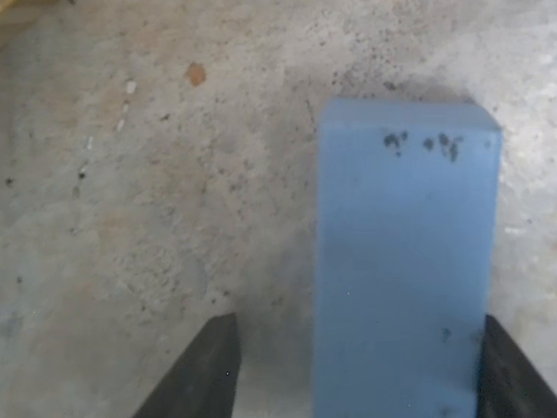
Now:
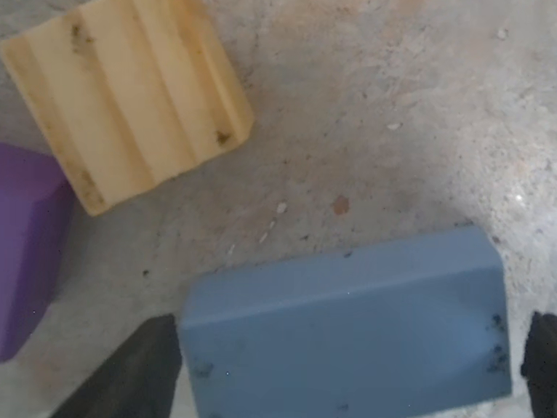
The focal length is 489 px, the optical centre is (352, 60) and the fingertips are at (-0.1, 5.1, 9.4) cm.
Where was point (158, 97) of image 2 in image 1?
out of view
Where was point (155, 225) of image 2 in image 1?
[4, 128]
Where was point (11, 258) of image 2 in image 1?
out of view
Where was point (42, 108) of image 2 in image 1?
out of view
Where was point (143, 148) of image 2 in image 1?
out of view
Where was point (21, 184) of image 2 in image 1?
out of view
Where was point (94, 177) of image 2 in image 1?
out of view
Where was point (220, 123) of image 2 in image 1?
out of view
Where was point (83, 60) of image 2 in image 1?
out of view
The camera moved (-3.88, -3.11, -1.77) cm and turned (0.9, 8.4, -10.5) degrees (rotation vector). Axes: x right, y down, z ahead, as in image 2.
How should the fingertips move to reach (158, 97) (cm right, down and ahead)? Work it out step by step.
In image 1: out of view, so can't triangulate
Depth ≈ 8.0 cm
Right of the camera = (x - centre x) · depth / focal length = (158 - 352) · 8.0 / 489 = -3.2 cm
Down from the camera = (y - centre y) · depth / focal length = (97 - 60) · 8.0 / 489 = 0.6 cm
From the fingertips = (right, down, depth) - fingertips = (-3.2, 0.6, 8.0) - (-0.1, 5.1, 9.4) = (-3.1, -4.5, -1.4) cm
Would the fingertips close on that exact spot? no
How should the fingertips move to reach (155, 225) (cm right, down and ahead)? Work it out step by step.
In image 1: (4, 128)
Lens distortion: small
With the camera's turn undone = (4, 128) rotated by (-0.9, -8.4, 10.5) degrees = (-127, 65)
Disparity in x = -127 - 155 = -282 px
Pixels from centre = -127 - 352 = -479 px
Depth = (focal length · move right - pixels from centre · move ahead) / disparity = (489 · (-3.88) - (-479) · (-1.77)) / (-282) = (-1897.32 - 847.83) / (-282) = -2745.15 / (-282) = 9.7 cm
Right of the camera ≈ -3.9 cm
Down from the camera ≈ 3.1 cm
From the fingertips = (right, down, depth) - fingertips = (-3.9, 3.1, 9.7) - (-0.1, 5.1, 9.4) = (-3.8, -2.0, 0.3) cm
Would the fingertips close on that exact spot? maybe
